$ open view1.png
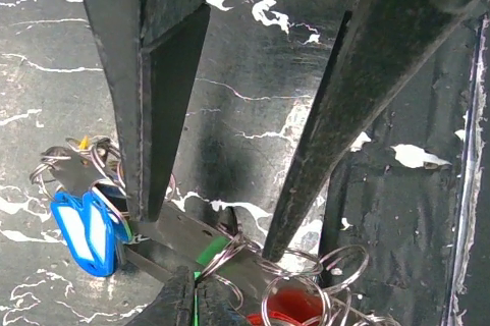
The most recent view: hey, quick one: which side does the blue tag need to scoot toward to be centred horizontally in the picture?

Right

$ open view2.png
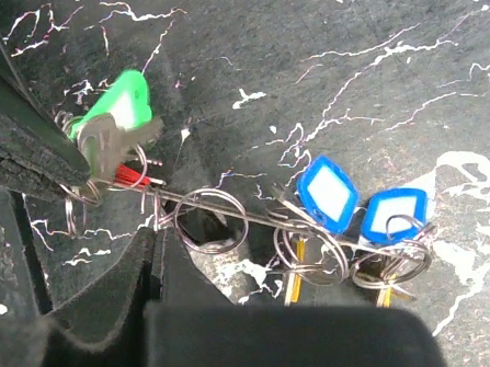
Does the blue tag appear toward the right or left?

Right

